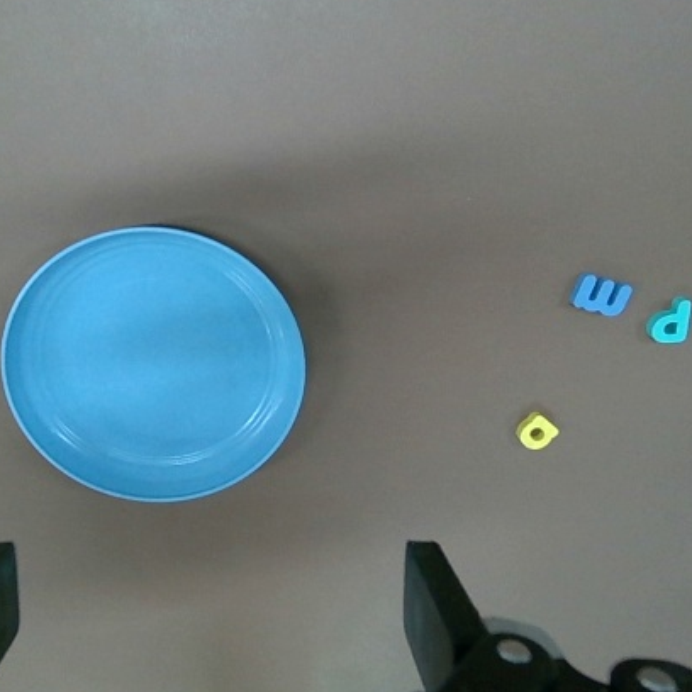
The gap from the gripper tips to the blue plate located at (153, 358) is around 11.3 inches.
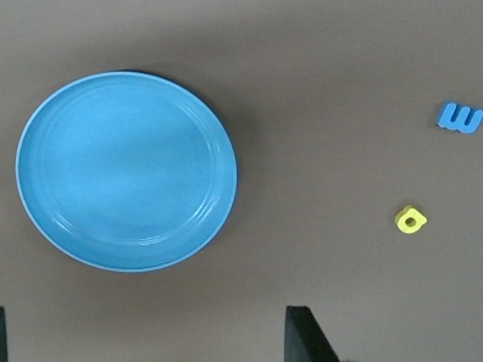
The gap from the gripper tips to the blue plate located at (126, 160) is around 10.9 inches.
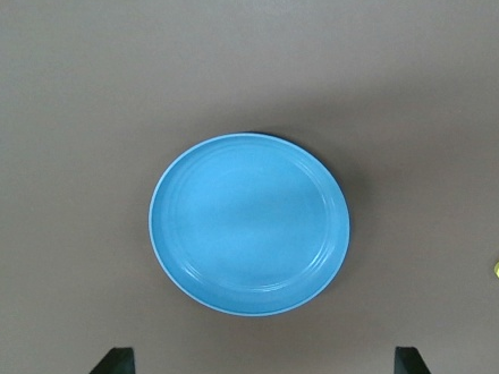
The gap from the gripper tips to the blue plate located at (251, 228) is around 11.4 inches.
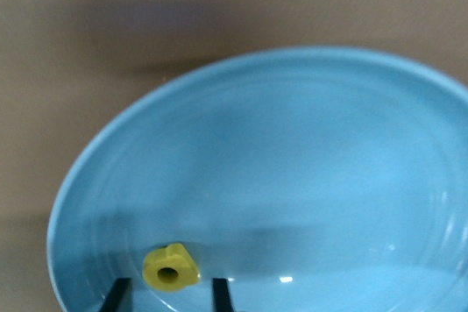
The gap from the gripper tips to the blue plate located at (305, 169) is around 3.4 inches.
